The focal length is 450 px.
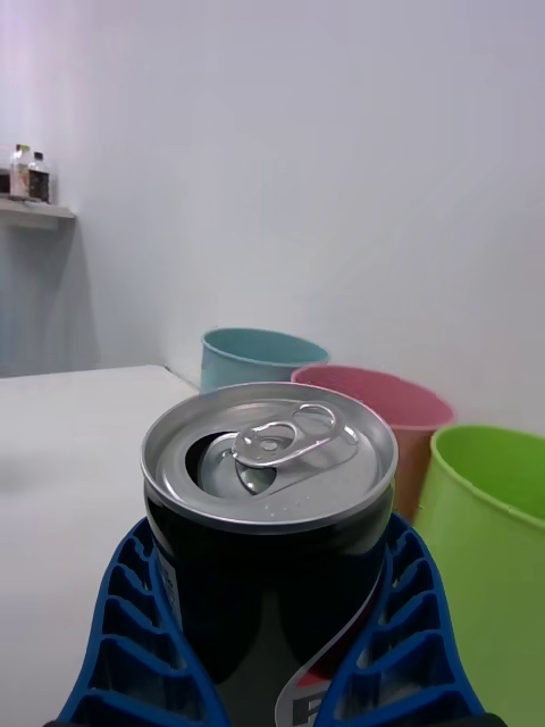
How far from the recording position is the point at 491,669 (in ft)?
0.994

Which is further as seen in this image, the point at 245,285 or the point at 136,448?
the point at 245,285

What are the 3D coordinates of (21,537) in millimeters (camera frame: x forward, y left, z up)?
(490, 274, -190)

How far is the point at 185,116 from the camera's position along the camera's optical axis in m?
0.934

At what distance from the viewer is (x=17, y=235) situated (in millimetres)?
2024

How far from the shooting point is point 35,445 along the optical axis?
2.221 feet

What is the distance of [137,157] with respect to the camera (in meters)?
1.105

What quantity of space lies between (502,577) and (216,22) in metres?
0.991

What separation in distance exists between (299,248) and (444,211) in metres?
0.248

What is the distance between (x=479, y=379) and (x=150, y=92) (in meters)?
0.984

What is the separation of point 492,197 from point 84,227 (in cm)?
126.1

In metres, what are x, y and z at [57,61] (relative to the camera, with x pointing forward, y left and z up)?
(1.466, 0.700, 1.016)

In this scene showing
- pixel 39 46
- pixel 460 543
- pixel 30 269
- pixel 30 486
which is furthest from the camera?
pixel 30 269

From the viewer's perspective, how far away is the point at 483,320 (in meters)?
0.514

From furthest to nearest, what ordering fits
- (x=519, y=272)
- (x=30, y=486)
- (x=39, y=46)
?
(x=39, y=46) → (x=30, y=486) → (x=519, y=272)

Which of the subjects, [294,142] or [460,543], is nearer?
[460,543]

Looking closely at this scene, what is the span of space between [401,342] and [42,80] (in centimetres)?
173.2

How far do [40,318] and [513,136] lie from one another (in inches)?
73.04

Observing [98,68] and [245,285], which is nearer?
[245,285]

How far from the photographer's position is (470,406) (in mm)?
535

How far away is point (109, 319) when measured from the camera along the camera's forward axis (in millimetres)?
1324

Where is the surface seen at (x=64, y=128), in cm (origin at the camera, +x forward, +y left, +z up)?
(147.7, 68.1, 79.7)

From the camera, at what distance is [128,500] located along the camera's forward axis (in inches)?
23.04
